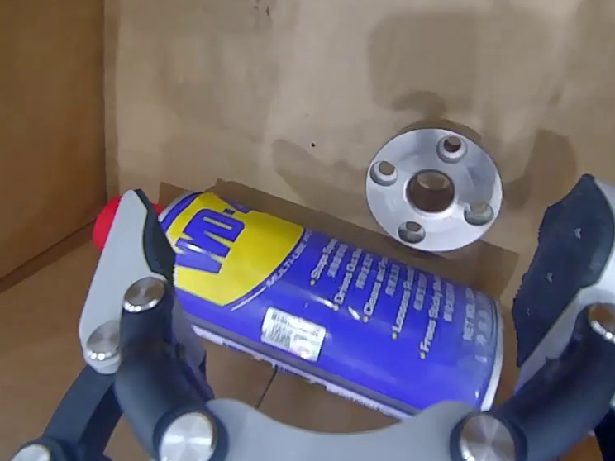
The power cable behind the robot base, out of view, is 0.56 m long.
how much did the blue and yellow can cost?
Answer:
Can't tell the can's price from the photo.
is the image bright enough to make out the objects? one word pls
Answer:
Yes
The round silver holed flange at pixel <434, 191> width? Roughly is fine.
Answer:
2 in.
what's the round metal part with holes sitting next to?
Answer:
a blue and yellow spray can
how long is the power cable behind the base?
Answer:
0.56 m
